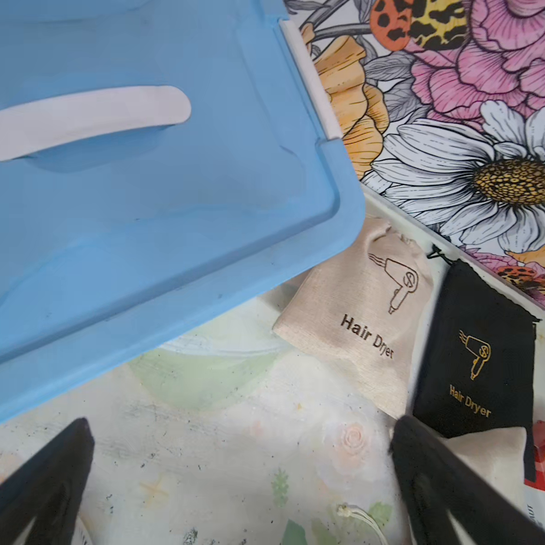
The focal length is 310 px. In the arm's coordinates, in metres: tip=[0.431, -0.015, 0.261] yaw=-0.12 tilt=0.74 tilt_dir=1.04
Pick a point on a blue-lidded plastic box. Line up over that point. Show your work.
Blue-lidded plastic box: pixel (56, 213)
Going straight down, the gripper lands at: (166, 360)
Error right in the picture ≈ -0.076 m
Error up in the picture ≈ 0.086 m
Picture right, in the arm's axes = (cos(yaw), sin(yaw)) = (cos(-0.12), sin(-0.12)) = (0.993, -0.120)
Picture up, in the arm's axes = (-sin(yaw), cos(yaw)) = (0.120, 0.993)
Move = error right × picture right + error up × picture up = -0.076 × (0.993, -0.120) + 0.086 × (0.120, 0.993) = (-0.065, 0.095) m
Target = tip + move = (0.431, -0.015) + (-0.065, 0.095) = (0.366, 0.080) m
Length of the move = √((-0.065)² + 0.095²) = 0.115 m
Lined up to begin with (within 0.02 m)? 0.115 ≥ 0.02, so no
